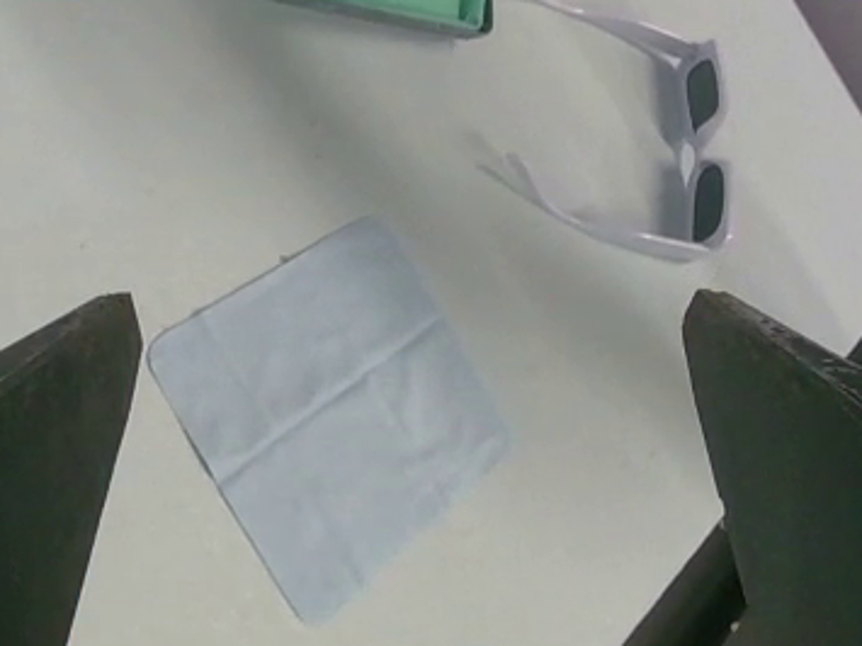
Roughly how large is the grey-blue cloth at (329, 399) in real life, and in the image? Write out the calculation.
True size ≈ 13.3 cm
Edges: (260, 279), (410, 537)
Apparent size = √((410 − 260)² + (537 − 279)²) = 298 px
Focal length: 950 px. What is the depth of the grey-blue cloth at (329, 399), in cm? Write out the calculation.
Depth = focal length × true size ÷ apparent size = 950 × 13.3 ÷ 298 = 42.4 cm
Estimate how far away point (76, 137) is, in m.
0.398
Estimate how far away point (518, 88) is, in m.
0.555
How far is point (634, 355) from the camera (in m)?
0.536
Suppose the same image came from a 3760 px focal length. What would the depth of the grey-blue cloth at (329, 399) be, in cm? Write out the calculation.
Depth = focal length × true size ÷ apparent size = 3760 × 13.3 ÷ 298 = 167.8 cm
